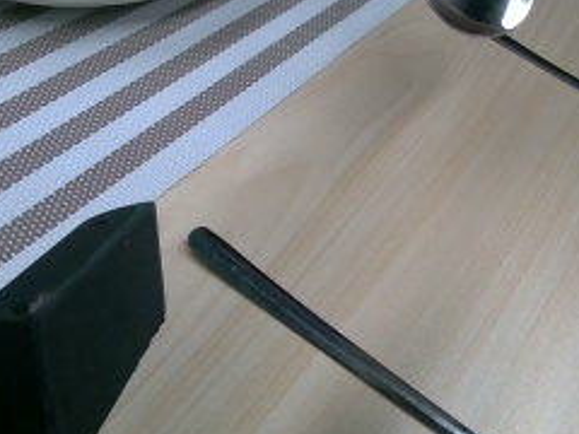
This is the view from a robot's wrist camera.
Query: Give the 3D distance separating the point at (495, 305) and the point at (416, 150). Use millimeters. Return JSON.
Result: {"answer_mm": 70}
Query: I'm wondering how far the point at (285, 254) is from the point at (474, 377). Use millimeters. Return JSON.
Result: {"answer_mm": 72}
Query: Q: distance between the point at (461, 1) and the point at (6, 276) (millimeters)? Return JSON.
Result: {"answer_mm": 164}
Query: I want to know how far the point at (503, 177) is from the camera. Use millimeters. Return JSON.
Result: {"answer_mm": 209}
